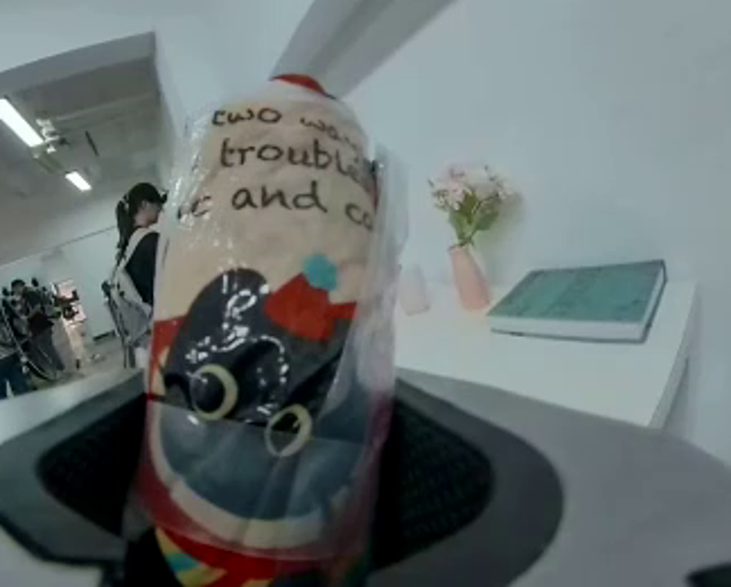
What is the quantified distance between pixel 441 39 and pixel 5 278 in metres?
5.571

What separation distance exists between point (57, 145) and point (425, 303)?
13.764 feet

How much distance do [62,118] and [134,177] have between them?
182.6 centimetres

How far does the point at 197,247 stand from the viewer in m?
0.067

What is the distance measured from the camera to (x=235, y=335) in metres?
0.066

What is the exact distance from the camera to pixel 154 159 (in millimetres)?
3979

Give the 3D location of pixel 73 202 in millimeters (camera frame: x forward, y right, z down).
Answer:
(3418, -3985, -1088)

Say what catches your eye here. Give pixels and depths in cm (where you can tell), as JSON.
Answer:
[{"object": "book", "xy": [580, 299]}, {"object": "table", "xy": [628, 373]}, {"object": "umbrella", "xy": [267, 355], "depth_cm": 6.8}, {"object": "vase", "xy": [468, 274], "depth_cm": 71.0}]

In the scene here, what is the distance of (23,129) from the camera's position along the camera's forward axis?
190.6 centimetres

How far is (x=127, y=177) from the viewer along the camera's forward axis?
12.483 feet

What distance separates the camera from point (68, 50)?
2.723 feet

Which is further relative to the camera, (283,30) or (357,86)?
(357,86)

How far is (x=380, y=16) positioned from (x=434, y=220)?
50.3cm

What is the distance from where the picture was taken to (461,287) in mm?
724

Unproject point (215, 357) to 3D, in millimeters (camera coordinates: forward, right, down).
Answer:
(65, -29, 14)

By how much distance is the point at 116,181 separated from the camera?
3.722m

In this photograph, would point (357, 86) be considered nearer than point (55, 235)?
Yes

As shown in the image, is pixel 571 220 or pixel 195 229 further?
pixel 571 220
